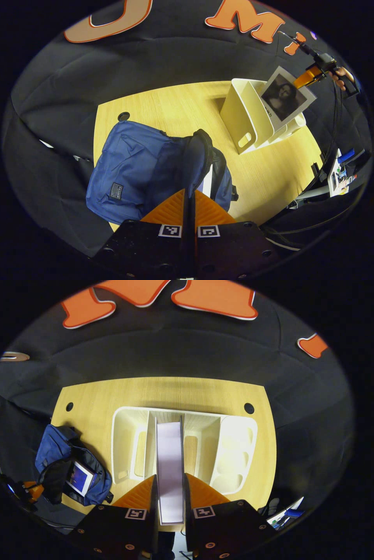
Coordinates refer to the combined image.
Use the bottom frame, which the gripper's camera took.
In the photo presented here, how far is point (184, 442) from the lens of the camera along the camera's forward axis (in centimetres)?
42.4

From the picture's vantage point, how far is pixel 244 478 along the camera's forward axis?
266mm

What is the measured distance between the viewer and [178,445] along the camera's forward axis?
0.138m

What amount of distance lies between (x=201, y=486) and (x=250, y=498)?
1.636ft

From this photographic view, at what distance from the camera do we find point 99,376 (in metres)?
0.395

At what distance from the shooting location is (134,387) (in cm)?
46.4

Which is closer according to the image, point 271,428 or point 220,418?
point 220,418

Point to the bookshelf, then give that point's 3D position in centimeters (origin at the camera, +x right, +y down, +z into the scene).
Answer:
(239, 451), at (12.8, 8.2, 27.4)

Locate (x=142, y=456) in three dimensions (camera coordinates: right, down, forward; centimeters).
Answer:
(-15.2, 14.3, 39.5)

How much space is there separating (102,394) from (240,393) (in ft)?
1.990

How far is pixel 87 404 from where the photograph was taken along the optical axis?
42.3cm

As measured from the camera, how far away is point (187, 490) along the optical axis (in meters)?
0.106

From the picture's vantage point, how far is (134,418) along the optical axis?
0.317m

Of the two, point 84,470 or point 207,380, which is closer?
point 84,470

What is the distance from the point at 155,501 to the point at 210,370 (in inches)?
17.65

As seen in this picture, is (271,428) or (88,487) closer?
(88,487)

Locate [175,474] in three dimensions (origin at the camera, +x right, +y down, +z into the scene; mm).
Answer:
(-11, 70, 129)

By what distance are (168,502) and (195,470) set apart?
305mm
